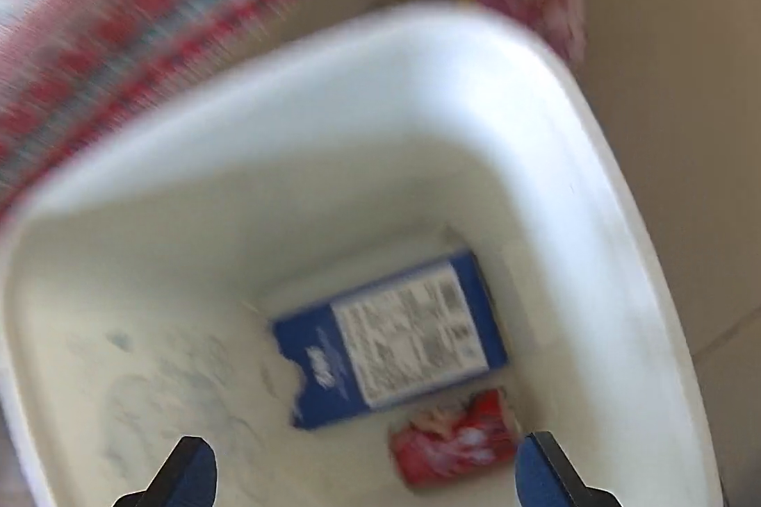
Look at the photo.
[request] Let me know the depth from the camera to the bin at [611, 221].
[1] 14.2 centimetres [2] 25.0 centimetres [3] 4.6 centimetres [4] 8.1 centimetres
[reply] [1]
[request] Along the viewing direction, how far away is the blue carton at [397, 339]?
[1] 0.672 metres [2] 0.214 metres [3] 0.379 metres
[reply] [3]
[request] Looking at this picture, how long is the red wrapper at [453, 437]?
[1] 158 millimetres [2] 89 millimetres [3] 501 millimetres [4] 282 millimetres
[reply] [2]
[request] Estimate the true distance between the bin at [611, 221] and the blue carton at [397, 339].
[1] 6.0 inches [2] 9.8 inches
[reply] [2]
